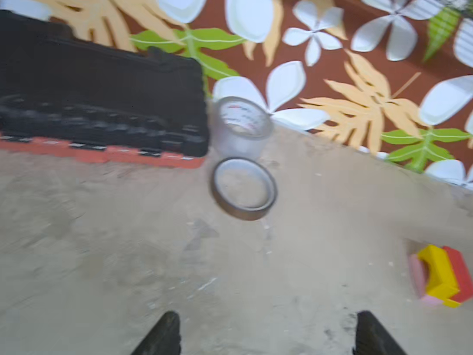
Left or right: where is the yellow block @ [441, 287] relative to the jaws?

Right.

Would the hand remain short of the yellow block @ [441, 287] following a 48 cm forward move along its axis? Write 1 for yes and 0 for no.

0

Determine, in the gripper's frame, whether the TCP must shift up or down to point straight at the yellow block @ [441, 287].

Down.

